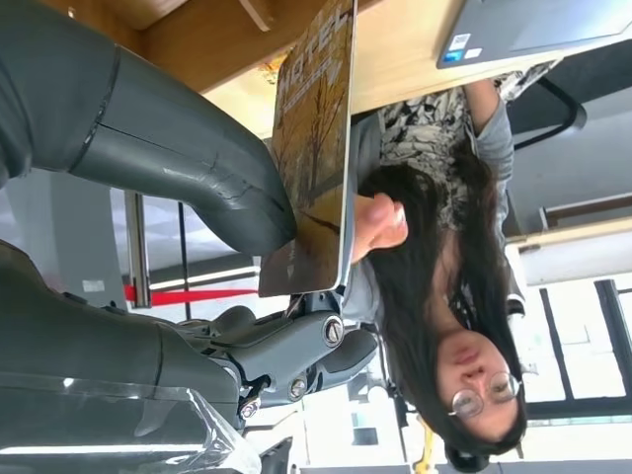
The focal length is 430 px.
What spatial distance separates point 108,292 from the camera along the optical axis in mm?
1073

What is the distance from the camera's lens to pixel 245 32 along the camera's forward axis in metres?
0.224

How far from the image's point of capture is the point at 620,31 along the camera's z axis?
47.9cm

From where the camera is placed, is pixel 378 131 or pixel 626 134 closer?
pixel 378 131

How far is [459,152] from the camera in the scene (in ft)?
2.583

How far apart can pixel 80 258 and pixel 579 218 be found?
2.368 meters

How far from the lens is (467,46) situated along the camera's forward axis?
0.451 meters

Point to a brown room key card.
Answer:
[315,148]

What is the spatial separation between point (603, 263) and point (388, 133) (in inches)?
84.05

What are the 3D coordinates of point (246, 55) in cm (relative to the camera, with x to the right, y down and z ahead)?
(-3.7, -9.5, 22.2)

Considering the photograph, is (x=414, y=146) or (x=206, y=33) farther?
(x=414, y=146)

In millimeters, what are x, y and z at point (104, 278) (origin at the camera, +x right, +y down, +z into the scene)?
(-556, 110, 1075)

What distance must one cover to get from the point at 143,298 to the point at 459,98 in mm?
1117

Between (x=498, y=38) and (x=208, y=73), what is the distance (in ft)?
1.136

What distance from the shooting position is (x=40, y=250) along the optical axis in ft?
3.274

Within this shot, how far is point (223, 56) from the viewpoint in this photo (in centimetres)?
22.8

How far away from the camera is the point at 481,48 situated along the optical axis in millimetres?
462
